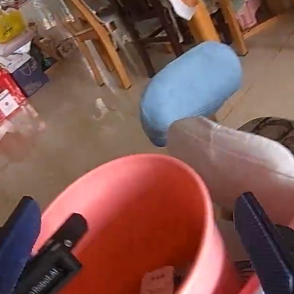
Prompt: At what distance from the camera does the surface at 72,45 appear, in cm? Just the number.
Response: 333.1

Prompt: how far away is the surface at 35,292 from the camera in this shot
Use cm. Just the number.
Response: 13.9

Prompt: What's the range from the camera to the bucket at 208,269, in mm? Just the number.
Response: 207

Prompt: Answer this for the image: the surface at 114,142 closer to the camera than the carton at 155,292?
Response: nope

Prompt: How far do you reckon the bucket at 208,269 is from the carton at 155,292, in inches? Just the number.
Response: 7.8

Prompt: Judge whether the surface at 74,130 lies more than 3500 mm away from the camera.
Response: nope

